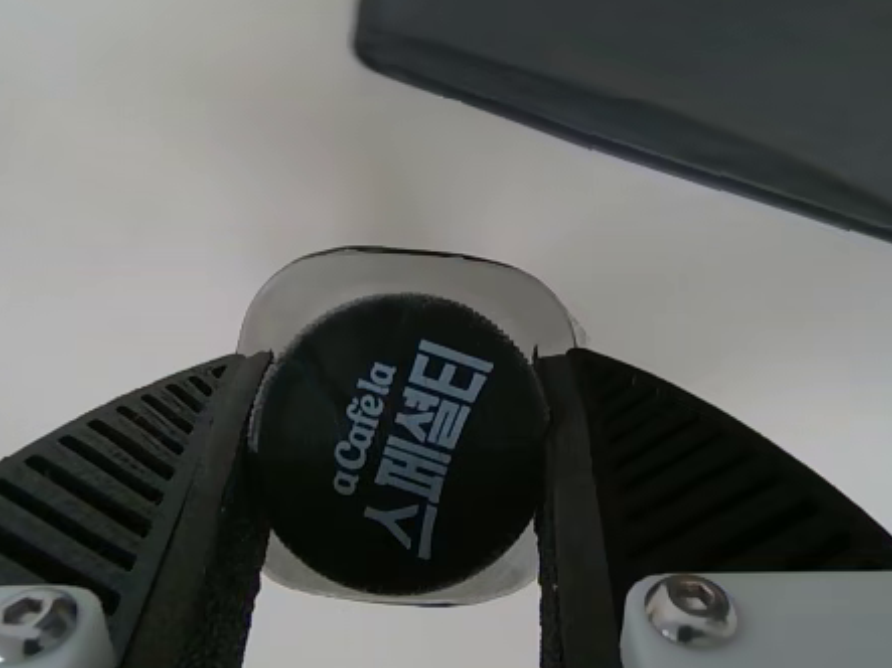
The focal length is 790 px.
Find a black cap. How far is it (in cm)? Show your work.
Pixel: (403, 415)
Edge pixels: (399, 294), (399, 594)
Span in the image = 594 - 294 = 300 px
Real span: about 3.7 cm
Distance from the camera = focal length * real span / span in the image = 790 * 3.7 / 300 = 9.7 cm
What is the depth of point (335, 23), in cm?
33.7
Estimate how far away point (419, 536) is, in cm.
9.6
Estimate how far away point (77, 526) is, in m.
0.080
